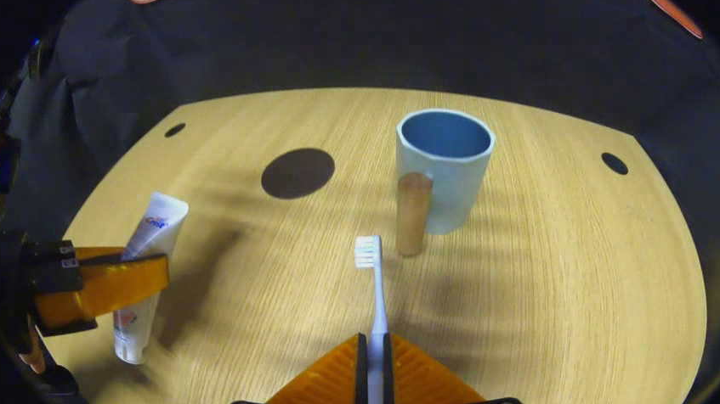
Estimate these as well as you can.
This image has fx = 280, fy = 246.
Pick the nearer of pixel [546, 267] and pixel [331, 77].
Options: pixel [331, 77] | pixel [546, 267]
pixel [546, 267]
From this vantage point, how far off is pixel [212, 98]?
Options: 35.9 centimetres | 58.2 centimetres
58.2 centimetres
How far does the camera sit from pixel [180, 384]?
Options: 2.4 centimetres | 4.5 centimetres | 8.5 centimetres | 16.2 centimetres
16.2 centimetres
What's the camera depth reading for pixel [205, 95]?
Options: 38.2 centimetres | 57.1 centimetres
57.1 centimetres
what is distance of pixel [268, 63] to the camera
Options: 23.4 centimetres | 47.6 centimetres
47.6 centimetres
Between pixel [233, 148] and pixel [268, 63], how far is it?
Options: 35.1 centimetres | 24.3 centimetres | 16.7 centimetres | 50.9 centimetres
24.3 centimetres
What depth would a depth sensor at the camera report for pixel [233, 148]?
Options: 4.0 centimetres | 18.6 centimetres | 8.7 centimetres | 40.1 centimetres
40.1 centimetres
